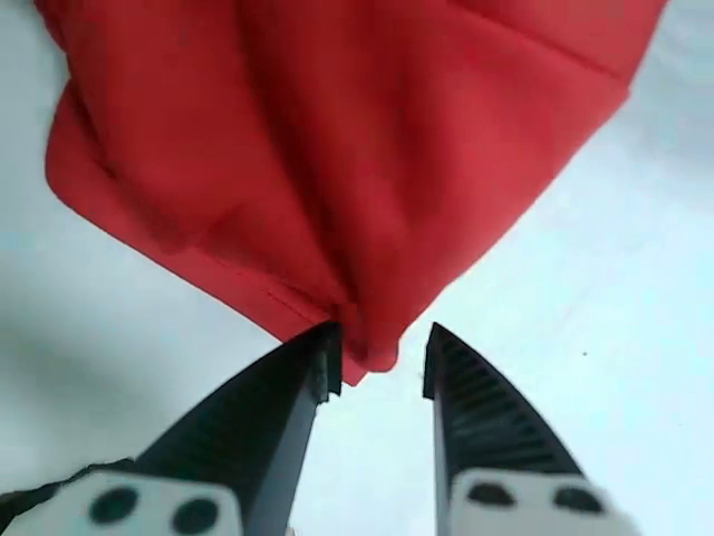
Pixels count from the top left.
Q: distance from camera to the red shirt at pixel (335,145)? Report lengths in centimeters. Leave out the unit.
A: 12.8
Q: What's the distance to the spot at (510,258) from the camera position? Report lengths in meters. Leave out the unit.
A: 0.150
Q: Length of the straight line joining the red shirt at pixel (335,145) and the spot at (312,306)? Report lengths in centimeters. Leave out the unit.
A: 5.2
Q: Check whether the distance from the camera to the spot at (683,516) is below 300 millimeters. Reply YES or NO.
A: YES
